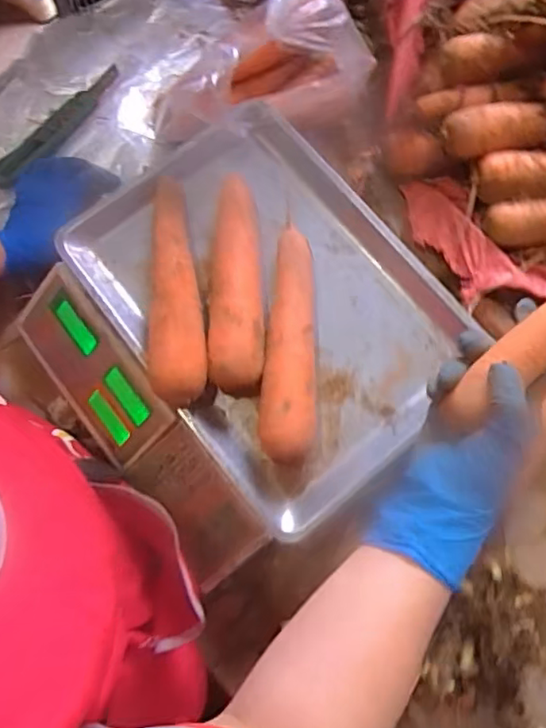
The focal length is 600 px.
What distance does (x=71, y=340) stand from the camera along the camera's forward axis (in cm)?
57.0

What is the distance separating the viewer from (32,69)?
676 millimetres

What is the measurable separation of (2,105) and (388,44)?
457 mm

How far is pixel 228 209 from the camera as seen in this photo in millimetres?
515

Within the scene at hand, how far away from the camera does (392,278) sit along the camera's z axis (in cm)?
53.8

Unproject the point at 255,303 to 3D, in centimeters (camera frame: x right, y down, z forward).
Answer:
(-1.4, -5.1, 49.6)

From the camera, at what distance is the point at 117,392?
551 mm

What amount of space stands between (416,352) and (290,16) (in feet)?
1.086

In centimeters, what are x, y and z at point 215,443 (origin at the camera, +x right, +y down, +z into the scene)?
(-4.8, 6.5, 50.2)

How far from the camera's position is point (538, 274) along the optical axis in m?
0.583

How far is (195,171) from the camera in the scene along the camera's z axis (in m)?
0.562

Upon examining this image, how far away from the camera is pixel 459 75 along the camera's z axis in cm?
59.7

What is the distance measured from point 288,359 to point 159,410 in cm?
13.0

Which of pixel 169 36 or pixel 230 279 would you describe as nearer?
pixel 230 279

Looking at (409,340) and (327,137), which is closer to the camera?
(409,340)

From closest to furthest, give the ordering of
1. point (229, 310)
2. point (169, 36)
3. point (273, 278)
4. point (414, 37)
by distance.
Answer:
1. point (229, 310)
2. point (273, 278)
3. point (414, 37)
4. point (169, 36)

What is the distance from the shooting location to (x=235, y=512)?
0.522m

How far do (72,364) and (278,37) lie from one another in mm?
371

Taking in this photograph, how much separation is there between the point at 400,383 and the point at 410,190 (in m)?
0.242

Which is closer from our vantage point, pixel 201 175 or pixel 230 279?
pixel 230 279

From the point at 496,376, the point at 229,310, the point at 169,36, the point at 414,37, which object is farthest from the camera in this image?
the point at 169,36

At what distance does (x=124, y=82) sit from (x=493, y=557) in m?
0.640

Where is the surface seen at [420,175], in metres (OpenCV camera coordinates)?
(0.160, -0.206, 0.636)
